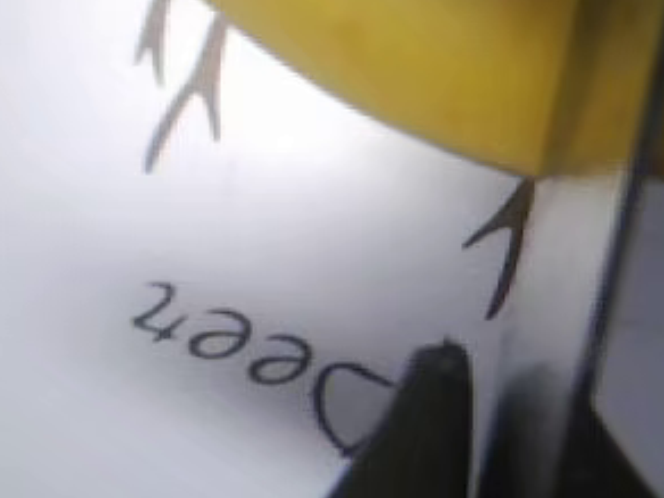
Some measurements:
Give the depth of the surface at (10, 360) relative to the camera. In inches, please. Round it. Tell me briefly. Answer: About 7 inches.
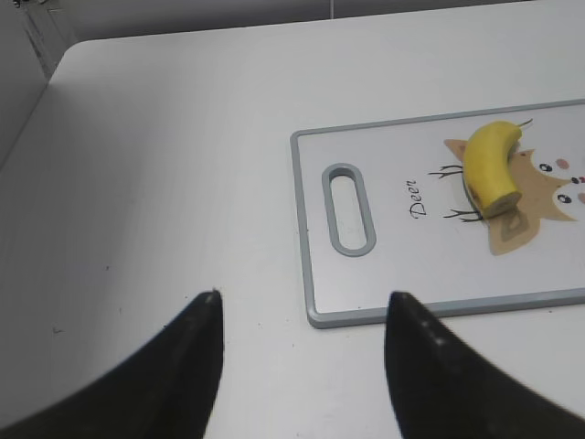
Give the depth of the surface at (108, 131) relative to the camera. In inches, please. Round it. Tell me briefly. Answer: About 20 inches.
